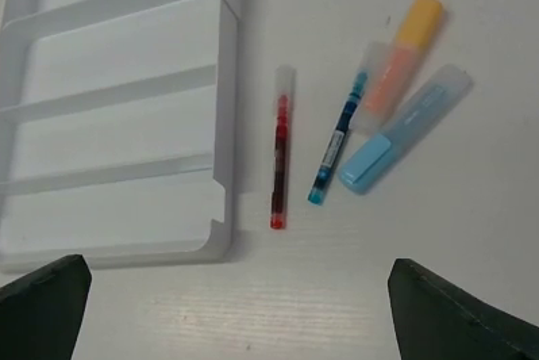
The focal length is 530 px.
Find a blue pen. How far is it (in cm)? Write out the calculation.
Pixel: (377, 50)
Opposite edges: (316, 203), (380, 43)
Size in pixels = √((380 − 316)² + (203 − 43)²) = 172 px
Physical size ≈ 14.0 cm
Depth = focal length × physical size ÷ size in pixels = 530 × 14.0 ÷ 172 = 43.1 cm
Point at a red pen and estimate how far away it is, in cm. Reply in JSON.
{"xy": [285, 76], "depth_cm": 45.4}
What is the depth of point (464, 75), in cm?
39.2
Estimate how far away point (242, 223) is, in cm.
43.1
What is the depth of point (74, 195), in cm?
50.6
